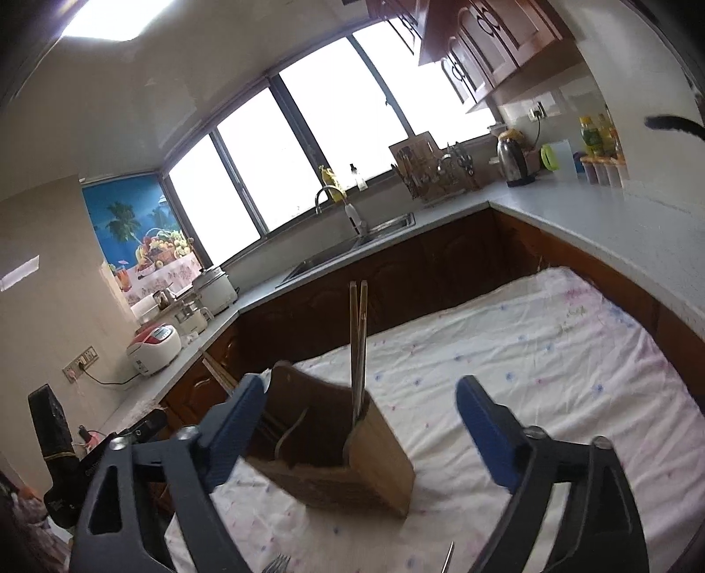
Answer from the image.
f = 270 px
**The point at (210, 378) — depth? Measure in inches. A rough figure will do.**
~45 in

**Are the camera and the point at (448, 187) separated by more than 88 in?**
no

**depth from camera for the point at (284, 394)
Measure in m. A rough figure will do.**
~0.25 m

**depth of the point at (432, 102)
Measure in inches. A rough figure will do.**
~56 in

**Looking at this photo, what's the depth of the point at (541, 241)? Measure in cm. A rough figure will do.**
~64 cm

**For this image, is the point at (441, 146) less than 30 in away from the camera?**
no

